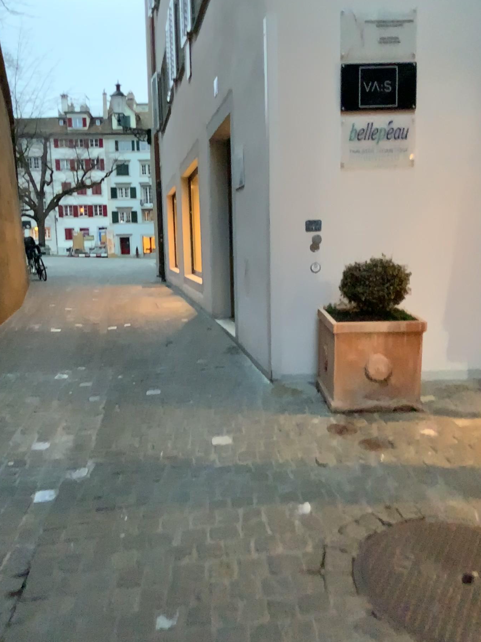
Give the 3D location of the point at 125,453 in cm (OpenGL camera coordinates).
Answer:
(-60, -69, -293)

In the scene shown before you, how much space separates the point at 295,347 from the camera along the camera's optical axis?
157 inches

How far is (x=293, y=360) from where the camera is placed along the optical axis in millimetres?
3989

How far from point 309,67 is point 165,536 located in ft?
10.0

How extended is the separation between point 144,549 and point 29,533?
51 cm

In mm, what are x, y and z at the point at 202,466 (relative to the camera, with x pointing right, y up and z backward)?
(-183, -709, -2746)

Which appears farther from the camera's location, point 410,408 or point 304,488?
point 410,408

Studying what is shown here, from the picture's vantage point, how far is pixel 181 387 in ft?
13.0

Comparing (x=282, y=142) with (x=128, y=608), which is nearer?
(x=128, y=608)

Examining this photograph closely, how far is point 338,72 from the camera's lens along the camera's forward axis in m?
3.77

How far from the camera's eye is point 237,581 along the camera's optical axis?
74.0 inches

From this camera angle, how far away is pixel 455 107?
381cm

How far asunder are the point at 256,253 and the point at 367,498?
2190mm

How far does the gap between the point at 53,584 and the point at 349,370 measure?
205 centimetres

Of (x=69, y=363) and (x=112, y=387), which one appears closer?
(x=112, y=387)

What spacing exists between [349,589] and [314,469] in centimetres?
85

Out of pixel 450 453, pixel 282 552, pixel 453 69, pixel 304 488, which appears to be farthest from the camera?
pixel 453 69

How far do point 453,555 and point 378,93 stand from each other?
2967 millimetres

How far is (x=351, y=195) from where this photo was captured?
3.87 m

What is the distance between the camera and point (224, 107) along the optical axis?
16.1 ft

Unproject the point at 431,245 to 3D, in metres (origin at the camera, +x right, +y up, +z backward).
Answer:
(1.33, 0.52, -3.93)

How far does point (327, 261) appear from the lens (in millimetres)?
3940

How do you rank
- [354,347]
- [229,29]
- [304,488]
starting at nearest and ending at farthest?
[304,488]
[354,347]
[229,29]
